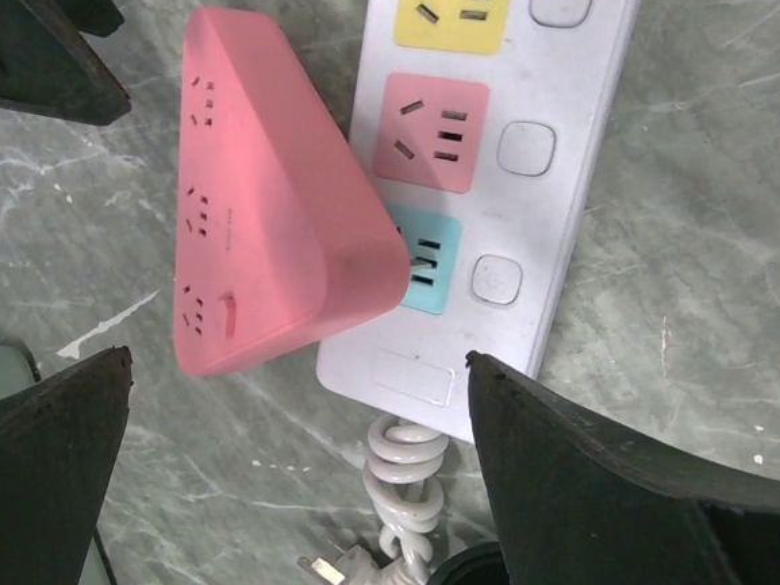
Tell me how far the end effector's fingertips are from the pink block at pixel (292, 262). The pink block at pixel (292, 262) sits 3.7 centimetres from the gripper's fingertips.
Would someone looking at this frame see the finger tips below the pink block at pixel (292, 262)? Yes.
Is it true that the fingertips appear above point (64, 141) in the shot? No.
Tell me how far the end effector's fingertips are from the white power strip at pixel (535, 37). The white power strip at pixel (535, 37) sits 11.3 centimetres from the gripper's fingertips.
